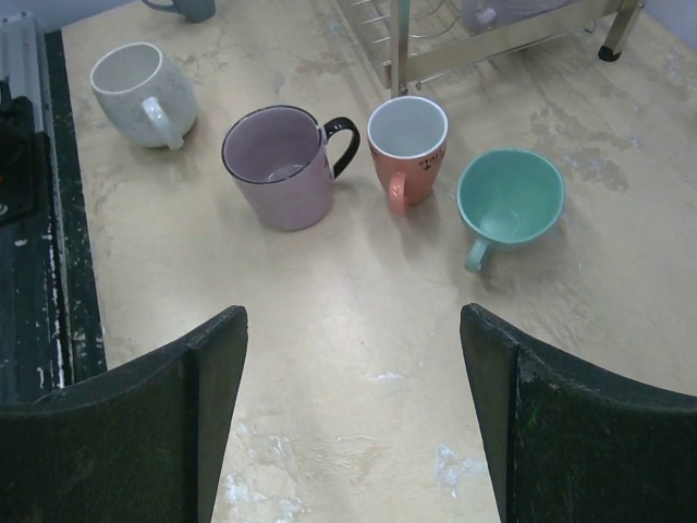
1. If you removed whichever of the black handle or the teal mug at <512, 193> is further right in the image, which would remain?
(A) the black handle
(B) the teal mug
A
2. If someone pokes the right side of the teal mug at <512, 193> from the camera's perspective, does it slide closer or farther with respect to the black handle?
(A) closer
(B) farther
A
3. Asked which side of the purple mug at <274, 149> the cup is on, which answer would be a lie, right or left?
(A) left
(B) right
A
